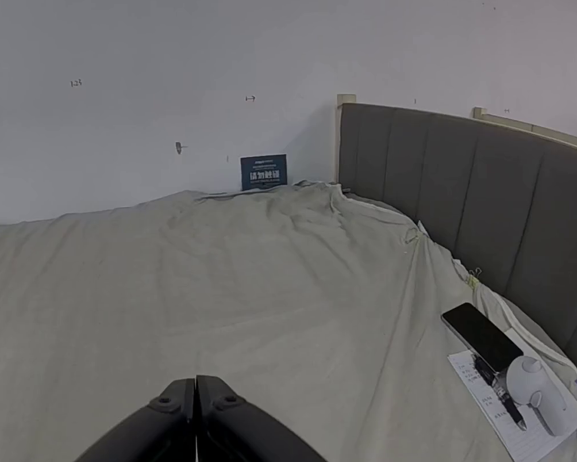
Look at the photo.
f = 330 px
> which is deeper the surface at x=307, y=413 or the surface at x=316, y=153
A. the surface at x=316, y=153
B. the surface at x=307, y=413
A
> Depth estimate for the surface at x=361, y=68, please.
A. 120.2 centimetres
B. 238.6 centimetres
A
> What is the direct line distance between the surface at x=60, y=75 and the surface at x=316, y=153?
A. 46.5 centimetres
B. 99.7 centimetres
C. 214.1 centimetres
B
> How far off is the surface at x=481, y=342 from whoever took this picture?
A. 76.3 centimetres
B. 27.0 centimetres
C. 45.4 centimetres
C
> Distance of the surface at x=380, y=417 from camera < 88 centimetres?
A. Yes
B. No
A
